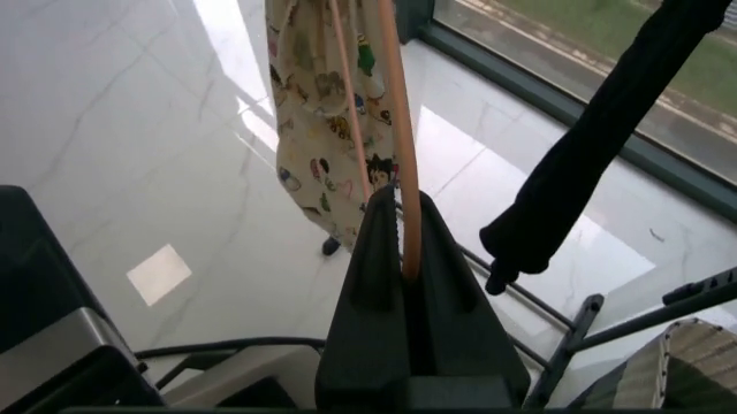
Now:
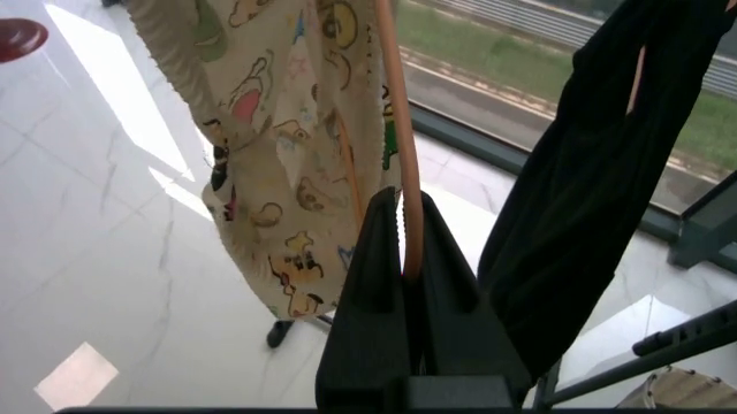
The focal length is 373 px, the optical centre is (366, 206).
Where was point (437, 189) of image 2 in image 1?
[501, 138]
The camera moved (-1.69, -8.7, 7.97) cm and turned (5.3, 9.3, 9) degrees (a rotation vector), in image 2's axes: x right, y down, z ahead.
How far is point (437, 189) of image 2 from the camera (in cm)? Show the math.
Match in image 1: (501, 138)
Lens distortion: small
With the camera's turn undone = (501, 138) rotated by (-5.3, -9.3, -9) degrees = (426, 161)
Parallax in y = 161 - 189 = -28 px
Pixels from centre = 161 - 206 = -45 px
Depth = (focal length * move down - pixels from centre * move ahead) / parallax = (373 * (-8.7) - (-45) * 7.97) / (-28) = (-3245.1 - (-358.65)) / (-28) = -2886.45 / (-28) = 103.1 cm
